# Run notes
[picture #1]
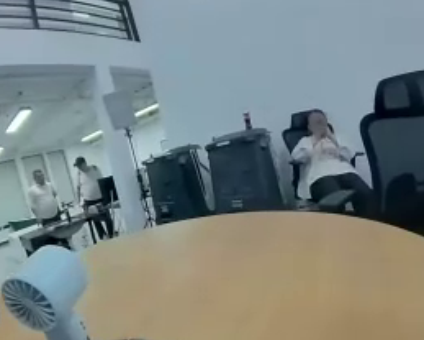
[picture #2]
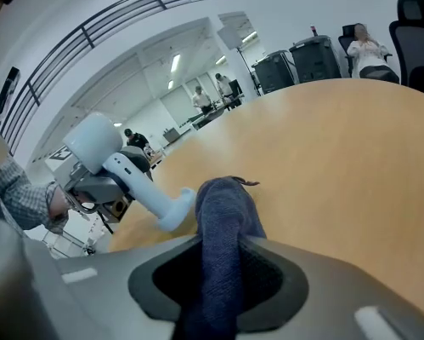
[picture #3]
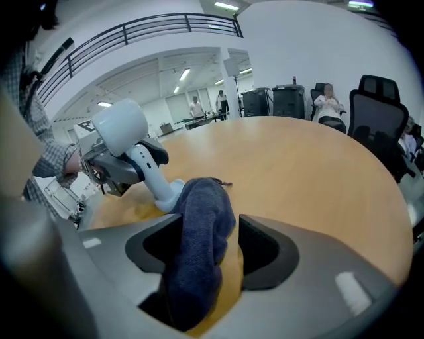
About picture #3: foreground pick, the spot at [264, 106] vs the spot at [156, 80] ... spot at [264, 106]
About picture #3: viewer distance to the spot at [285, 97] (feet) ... 3.6
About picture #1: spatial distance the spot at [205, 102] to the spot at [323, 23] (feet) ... 3.7
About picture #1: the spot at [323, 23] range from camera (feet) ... 5.9
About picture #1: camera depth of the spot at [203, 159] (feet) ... 7.6
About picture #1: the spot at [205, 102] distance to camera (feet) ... 7.6
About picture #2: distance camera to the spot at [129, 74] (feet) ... 6.0
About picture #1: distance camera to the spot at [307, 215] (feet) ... 2.0
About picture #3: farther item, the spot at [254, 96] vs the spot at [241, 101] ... spot at [241, 101]
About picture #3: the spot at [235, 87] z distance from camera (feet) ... 5.3
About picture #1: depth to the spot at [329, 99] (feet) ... 6.2
